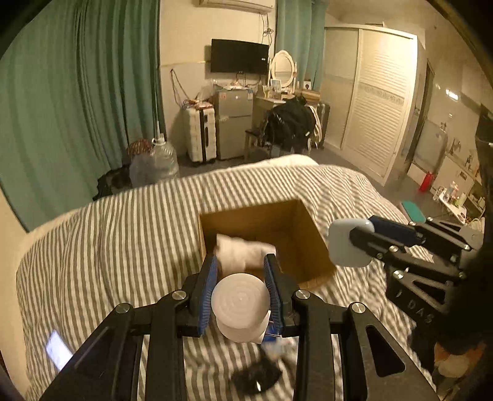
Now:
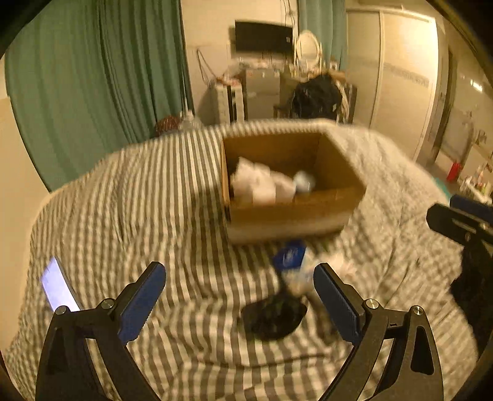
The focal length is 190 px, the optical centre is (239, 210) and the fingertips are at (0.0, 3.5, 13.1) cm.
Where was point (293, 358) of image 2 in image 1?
out of view
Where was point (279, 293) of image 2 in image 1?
[260, 360]
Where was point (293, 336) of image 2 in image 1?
[273, 391]
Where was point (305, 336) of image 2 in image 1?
[282, 390]
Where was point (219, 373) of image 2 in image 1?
out of view
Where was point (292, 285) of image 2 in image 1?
[270, 353]
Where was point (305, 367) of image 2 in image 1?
out of view
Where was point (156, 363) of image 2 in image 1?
out of view
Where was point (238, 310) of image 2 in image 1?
[228, 375]
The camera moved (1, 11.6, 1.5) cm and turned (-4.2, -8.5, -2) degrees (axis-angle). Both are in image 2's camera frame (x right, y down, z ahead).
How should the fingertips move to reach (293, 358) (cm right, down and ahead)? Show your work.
In image 1: out of view, so can't triangulate
Estimated depth: about 16.4 cm
Right of the camera: about 6.3 cm
Down from the camera: about 17.1 cm
From the fingertips = (right, down, depth) - fingertips = (6.3, 17.1, 16.4) - (0.0, 3.5, 13.1) = (6.3, 13.6, 3.3) cm
Is that point where the fingertips would close? no
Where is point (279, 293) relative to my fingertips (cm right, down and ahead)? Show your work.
In image 1: (260, 360)
Lens distortion: too large to triangulate
Estimated depth: about 23.4 cm
Right of the camera: about 5.5 cm
Down from the camera: about 11.1 cm
From the fingertips = (right, down, depth) - fingertips = (5.5, 11.1, 23.4) - (0.0, 3.5, 13.1) = (5.5, 7.6, 10.3) cm
Is that point where the fingertips would close? no
